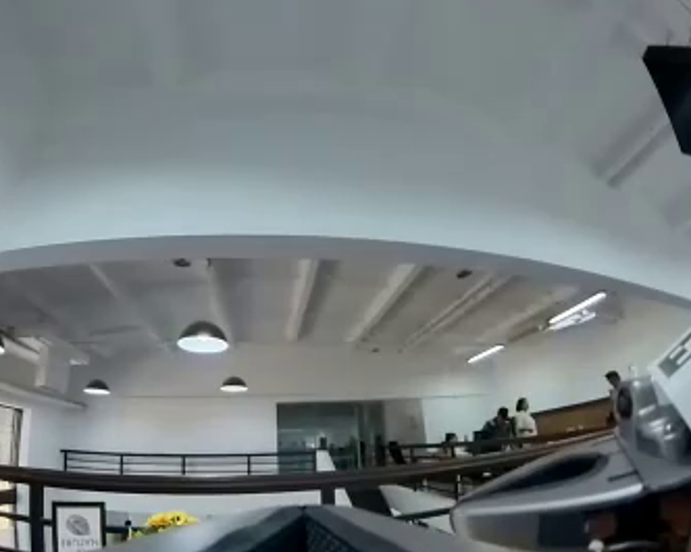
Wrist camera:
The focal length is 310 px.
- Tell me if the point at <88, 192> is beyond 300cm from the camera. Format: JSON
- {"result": false}
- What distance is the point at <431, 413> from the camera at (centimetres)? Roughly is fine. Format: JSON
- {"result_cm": 599}
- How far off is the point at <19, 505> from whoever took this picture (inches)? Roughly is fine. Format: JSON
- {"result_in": 95}
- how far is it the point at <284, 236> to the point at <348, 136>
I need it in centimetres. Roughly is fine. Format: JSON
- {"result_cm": 82}
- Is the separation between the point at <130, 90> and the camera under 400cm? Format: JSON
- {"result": true}
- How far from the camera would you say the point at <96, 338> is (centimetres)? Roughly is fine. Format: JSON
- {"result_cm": 402}
